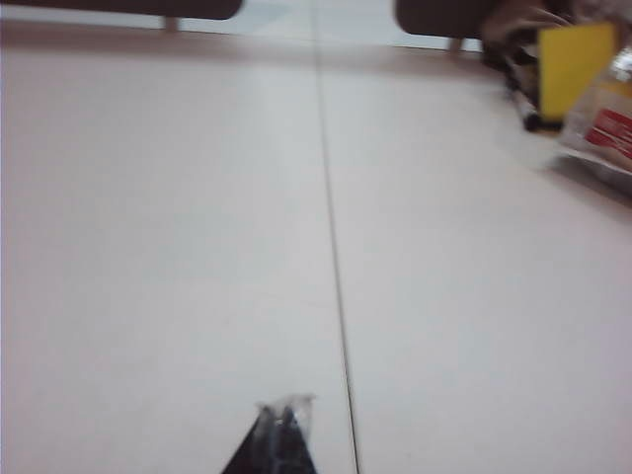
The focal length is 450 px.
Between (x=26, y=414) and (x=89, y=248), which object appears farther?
(x=89, y=248)

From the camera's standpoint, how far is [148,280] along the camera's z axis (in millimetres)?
267

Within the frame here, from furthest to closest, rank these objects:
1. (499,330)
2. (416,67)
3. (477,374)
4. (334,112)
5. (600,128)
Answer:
(416,67), (334,112), (600,128), (499,330), (477,374)

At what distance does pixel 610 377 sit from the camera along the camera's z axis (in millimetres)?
239

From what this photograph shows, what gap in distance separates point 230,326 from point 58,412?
86 millimetres

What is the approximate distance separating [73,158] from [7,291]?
0.146 meters

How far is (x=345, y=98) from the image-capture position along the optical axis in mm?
496

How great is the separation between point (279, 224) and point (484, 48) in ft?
1.530

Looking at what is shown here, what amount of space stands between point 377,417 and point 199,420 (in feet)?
0.268

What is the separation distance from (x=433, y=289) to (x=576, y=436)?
104 millimetres

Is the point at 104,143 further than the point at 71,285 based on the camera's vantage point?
Yes

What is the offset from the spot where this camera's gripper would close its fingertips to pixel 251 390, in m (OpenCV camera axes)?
(-0.025, 0.037, 0.121)

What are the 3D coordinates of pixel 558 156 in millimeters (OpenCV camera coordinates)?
(225, -75, 428)

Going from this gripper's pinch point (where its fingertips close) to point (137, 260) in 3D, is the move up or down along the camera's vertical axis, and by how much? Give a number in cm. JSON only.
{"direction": "up", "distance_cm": 2.2}

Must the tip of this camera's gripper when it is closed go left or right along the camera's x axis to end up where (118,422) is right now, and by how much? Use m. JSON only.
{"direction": "left", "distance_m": 0.081}

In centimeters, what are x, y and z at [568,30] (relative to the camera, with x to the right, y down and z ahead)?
(24.7, -20.6, 45.1)

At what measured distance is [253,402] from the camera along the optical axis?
0.696 ft

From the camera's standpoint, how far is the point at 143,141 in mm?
390

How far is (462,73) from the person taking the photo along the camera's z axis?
58.5 centimetres

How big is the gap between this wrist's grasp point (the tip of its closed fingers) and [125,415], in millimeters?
140

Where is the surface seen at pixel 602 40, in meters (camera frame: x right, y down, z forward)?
(0.277, -0.191, 0.442)

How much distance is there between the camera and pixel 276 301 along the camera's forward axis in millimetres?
262

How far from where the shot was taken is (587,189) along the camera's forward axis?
387 mm

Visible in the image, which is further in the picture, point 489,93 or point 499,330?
point 489,93

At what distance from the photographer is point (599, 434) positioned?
212 millimetres

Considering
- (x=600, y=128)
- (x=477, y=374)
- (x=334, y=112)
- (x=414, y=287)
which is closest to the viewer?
(x=477, y=374)

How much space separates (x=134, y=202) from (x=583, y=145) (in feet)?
1.196
